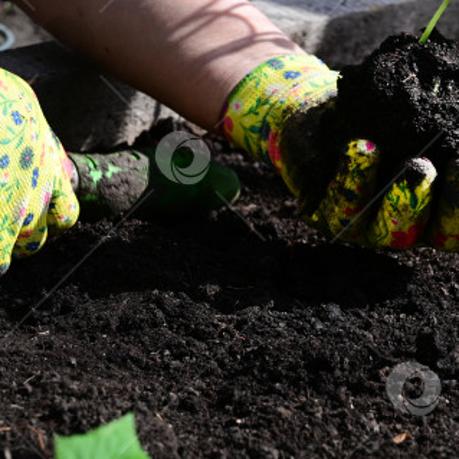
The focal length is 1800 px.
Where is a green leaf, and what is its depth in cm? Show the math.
Position in the image: (102, 442)
Opposite edges: (55, 448), (138, 438)
Size in pixels = √((138 - 55)² + (448 - 438)²) = 84 px
Physical size ≈ 3.9 cm
Distance = focal length · physical size / size in pixels = 1800 · 3.9 / 84 = 83.6 cm
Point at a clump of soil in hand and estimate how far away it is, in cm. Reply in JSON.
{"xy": [425, 101], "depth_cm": 104.2}
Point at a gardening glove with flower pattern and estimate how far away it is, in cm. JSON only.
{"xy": [354, 170], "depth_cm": 103.5}
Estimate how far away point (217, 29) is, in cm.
117.8
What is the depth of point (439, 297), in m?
1.074
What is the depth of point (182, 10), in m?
1.180
